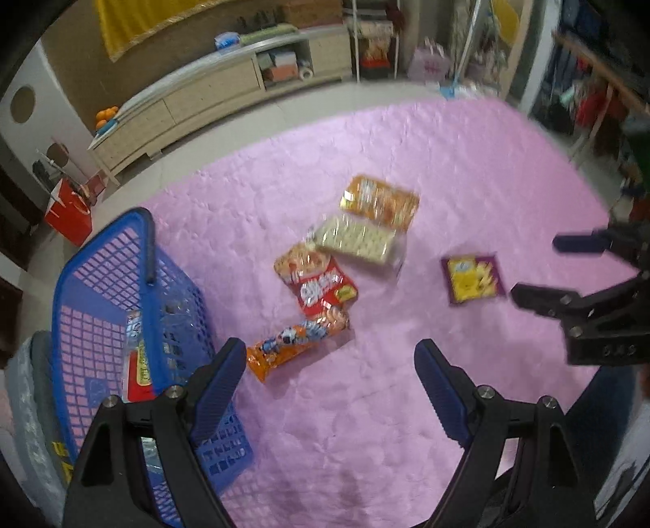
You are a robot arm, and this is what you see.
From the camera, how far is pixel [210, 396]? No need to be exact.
7 centimetres.
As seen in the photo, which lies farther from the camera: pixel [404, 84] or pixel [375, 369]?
Pixel [404, 84].
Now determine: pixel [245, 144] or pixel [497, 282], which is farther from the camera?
Pixel [245, 144].
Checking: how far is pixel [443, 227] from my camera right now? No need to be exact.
27 centimetres.
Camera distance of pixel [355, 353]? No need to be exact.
22 centimetres.
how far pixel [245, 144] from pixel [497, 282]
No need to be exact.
122 centimetres.
